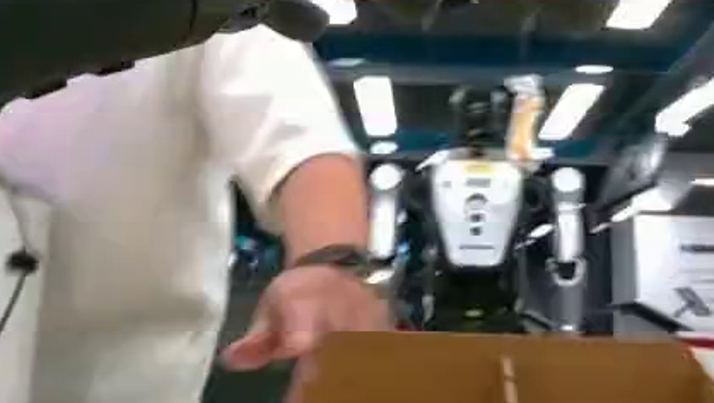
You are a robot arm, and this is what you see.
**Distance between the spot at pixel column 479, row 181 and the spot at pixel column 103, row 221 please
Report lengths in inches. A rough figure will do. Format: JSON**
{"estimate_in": 61}

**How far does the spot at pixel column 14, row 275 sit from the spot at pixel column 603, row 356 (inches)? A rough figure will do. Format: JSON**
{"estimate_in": 23}

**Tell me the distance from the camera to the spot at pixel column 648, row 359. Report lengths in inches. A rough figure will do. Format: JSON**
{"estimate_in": 14}

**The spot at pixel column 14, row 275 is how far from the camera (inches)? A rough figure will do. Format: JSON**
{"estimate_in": 29}

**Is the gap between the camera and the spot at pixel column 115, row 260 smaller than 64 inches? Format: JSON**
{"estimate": true}

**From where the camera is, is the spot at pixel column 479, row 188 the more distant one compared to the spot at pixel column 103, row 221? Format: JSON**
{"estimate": true}

